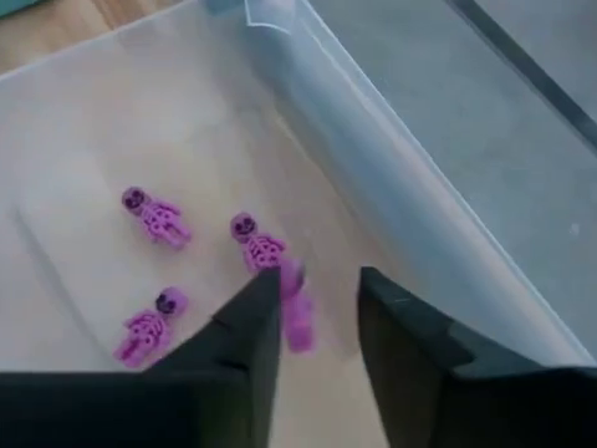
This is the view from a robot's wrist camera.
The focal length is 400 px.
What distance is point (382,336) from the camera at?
3.4 in
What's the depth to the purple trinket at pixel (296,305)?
6.8 in
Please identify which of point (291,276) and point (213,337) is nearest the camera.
point (213,337)
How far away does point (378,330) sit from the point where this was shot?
3.5 in
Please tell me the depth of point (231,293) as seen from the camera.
6.9 in
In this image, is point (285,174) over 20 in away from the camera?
no
